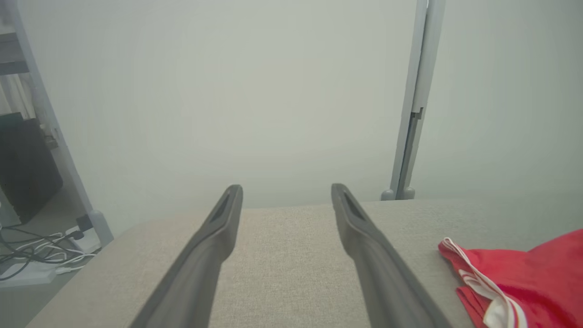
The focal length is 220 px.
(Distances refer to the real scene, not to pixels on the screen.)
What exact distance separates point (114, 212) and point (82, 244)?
0.40m

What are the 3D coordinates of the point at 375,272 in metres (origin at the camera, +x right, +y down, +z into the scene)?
(0.026, 0.032, 0.070)

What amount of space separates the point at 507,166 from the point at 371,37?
2.130ft

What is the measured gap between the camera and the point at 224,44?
0.56m

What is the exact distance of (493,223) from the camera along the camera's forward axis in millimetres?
356

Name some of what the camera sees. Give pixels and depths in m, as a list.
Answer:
- grey upright post (412,113): 0.671 m

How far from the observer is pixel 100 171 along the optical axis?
0.64 meters

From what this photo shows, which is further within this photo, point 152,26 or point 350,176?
point 350,176

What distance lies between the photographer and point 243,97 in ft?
1.99

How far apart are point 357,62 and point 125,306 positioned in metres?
0.68

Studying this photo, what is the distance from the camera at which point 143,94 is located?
579 mm

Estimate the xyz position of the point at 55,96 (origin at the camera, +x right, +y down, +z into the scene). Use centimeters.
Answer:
(-62.9, -20.1, 55.3)

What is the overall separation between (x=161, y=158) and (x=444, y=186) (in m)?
0.92

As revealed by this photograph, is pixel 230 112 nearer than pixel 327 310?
No

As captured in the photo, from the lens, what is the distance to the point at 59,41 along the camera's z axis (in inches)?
20.05

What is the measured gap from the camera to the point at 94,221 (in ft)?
2.29

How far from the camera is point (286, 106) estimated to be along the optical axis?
2.053 feet

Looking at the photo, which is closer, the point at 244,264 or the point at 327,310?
the point at 327,310
